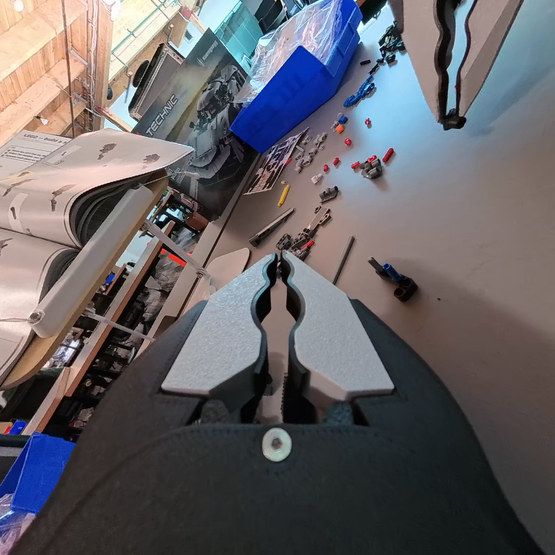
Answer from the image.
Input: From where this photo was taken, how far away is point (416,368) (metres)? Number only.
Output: 0.069
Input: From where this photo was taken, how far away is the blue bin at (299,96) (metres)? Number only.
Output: 0.486
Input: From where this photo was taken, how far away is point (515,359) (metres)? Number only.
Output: 0.108
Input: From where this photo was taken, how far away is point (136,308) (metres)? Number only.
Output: 2.935
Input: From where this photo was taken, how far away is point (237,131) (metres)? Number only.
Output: 0.617
